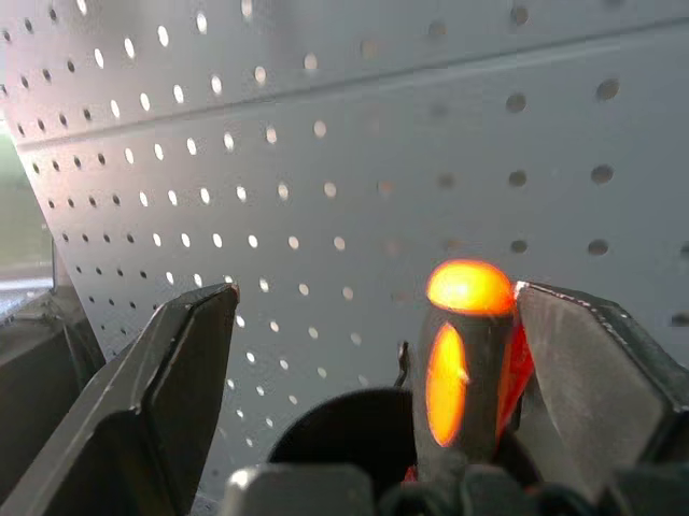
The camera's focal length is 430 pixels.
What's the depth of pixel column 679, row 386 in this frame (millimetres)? 62 millimetres
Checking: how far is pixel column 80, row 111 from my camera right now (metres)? 0.244 metres
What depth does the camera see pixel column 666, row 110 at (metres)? 0.128 metres
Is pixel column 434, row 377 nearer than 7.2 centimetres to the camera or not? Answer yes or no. no
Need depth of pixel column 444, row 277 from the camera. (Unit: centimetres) 10.8 centimetres
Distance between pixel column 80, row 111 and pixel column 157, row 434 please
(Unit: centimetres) 24.7 centimetres
